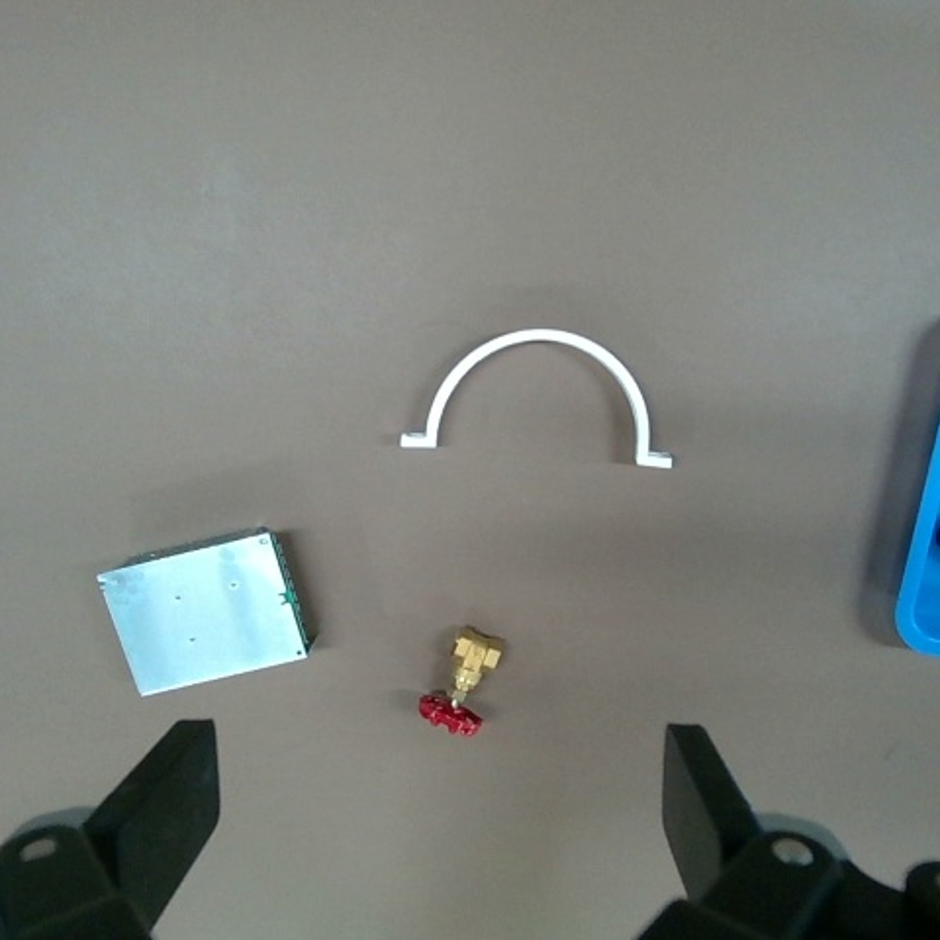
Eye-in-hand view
Operator: Was the camera aimed too far left to have the grey metal box seen at column 208, row 610 centred?
Options: no | yes
Robot: no
Operator: Using screen coordinates where y increases downward, is the dy needed to move a cursor from the brass valve seen at column 469, row 684 to the curved white plastic clip seen at column 537, row 335 negative or positive?
Options: positive | negative
Robot: negative
